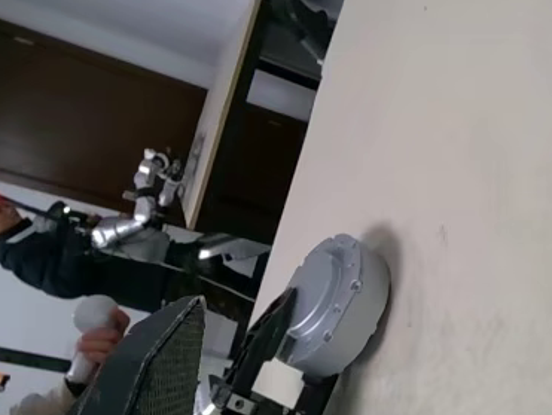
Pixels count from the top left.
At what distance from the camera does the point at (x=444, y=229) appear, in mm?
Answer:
317 mm
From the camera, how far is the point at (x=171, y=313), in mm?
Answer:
96 mm
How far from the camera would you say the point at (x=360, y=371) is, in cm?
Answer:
35.9 cm
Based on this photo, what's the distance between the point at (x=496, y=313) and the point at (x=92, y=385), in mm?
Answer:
213 mm
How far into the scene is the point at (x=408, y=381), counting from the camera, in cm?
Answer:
30.3 cm
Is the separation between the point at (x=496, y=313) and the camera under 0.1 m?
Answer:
no
